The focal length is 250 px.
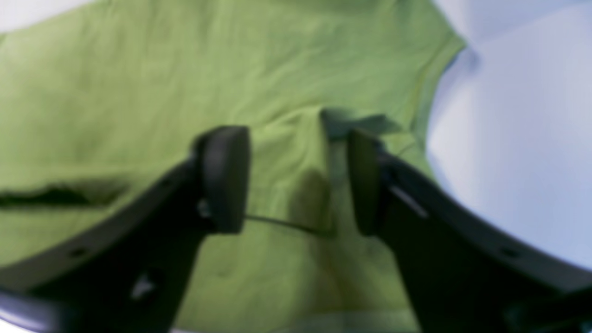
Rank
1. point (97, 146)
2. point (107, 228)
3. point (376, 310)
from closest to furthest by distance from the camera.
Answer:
point (107, 228) → point (376, 310) → point (97, 146)

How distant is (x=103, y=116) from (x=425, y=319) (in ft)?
0.776

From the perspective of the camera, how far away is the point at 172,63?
0.189 m

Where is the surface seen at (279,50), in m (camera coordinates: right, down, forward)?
(-0.011, -0.078, 0.172)

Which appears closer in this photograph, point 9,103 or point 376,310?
point 376,310

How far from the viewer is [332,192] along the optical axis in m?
0.148

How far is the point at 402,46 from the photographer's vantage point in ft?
0.520

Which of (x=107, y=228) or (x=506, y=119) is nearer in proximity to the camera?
(x=107, y=228)

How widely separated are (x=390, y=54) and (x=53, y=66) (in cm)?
27.2

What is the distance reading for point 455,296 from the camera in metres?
0.061

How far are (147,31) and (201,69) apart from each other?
0.060m

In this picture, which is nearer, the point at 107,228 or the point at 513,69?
the point at 107,228

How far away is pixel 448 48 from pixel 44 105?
0.308 meters

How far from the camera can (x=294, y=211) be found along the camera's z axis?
5.95 inches

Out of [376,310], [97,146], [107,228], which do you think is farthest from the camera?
[97,146]

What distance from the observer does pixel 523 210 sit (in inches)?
5.31

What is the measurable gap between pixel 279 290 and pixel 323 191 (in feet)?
0.205

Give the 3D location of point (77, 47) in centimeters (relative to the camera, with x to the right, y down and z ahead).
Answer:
(-18.4, -10.1, 21.2)

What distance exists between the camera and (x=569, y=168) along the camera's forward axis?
0.135 m

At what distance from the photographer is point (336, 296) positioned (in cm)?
14.3

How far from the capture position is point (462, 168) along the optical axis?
0.144m

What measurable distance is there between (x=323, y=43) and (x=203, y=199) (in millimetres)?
132

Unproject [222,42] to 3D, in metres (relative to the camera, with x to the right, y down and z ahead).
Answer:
(-0.052, -0.089, 0.181)
